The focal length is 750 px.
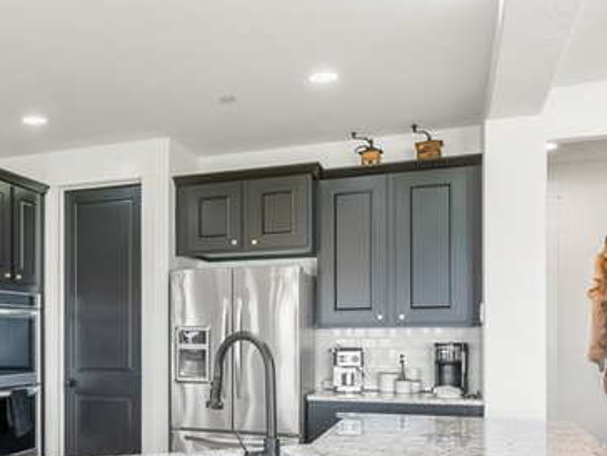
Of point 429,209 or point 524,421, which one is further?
point 429,209

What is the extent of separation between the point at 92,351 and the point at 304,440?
5.36 feet

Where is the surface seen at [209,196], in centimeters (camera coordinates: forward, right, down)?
(538, -69, -22)

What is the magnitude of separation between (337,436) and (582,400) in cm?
422

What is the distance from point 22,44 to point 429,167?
2.77 metres

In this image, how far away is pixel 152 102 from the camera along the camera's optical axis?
4.44m

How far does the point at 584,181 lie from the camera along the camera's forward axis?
272 inches

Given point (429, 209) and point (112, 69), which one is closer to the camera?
point (112, 69)

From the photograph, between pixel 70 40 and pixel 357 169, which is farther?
pixel 357 169

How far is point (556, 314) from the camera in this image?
6.83m

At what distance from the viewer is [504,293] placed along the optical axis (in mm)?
4616

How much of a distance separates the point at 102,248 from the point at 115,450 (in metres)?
1.46

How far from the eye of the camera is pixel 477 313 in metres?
5.13

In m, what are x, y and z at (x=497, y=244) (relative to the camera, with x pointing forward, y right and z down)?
(4.66, 1.01, 0.12)

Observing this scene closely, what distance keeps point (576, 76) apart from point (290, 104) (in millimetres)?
1445

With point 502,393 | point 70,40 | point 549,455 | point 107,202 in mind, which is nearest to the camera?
point 549,455

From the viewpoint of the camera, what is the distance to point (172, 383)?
500 cm

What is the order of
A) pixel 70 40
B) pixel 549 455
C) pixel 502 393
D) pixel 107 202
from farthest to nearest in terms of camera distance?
pixel 107 202 > pixel 502 393 > pixel 70 40 > pixel 549 455

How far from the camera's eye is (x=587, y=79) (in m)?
4.57

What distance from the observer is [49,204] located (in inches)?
212

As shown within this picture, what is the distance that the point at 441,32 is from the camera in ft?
12.3

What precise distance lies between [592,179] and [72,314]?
14.1 feet

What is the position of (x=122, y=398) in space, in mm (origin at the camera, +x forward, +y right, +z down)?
(5093, -1269, 1197)
